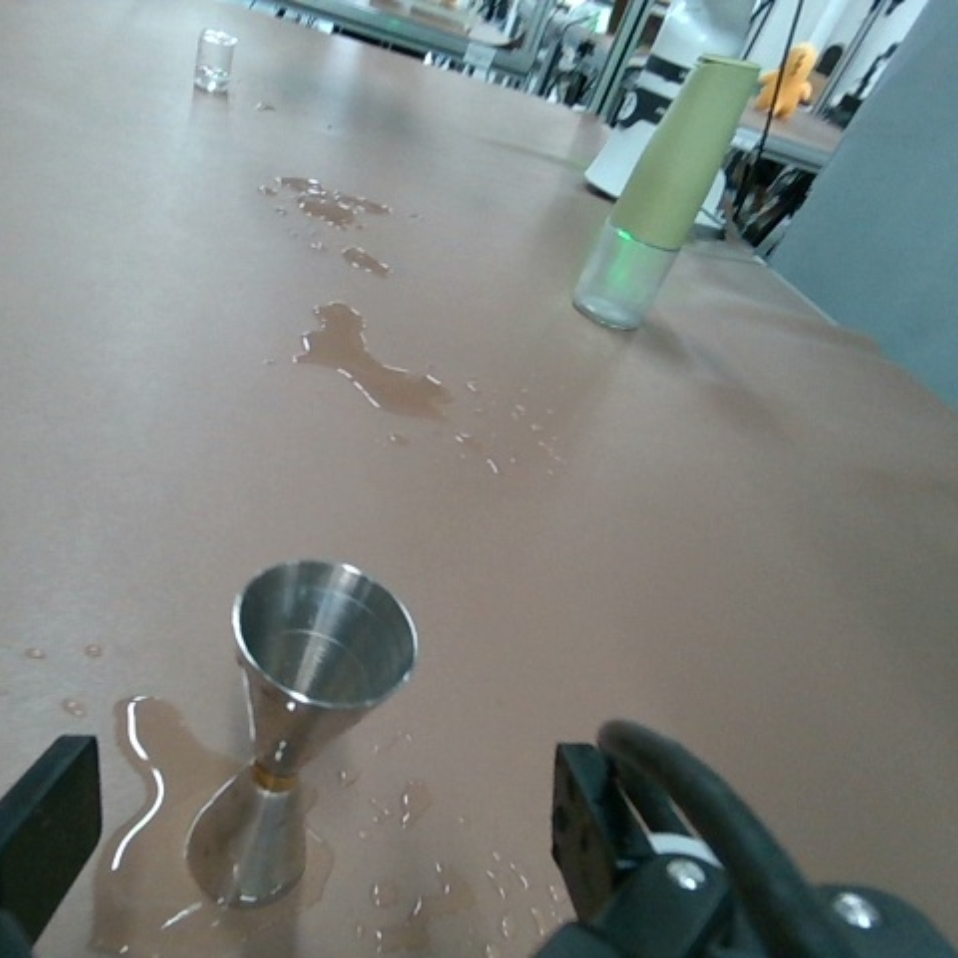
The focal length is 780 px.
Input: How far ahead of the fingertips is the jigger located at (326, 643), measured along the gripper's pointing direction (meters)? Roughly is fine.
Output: About 0.06 meters along the axis.
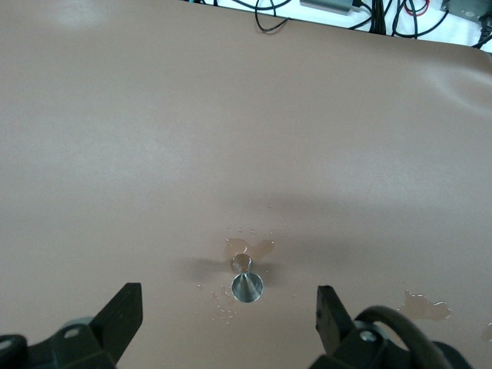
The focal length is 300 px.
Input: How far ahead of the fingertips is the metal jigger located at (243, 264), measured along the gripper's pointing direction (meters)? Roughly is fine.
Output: About 0.39 meters along the axis.
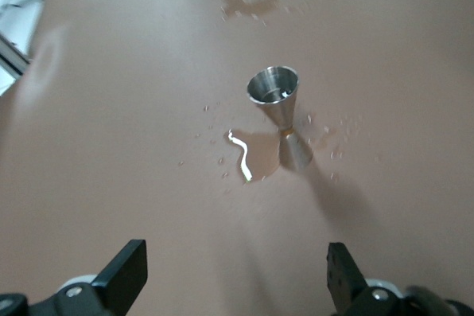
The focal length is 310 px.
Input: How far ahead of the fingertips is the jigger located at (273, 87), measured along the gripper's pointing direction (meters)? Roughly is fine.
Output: About 0.14 meters along the axis.
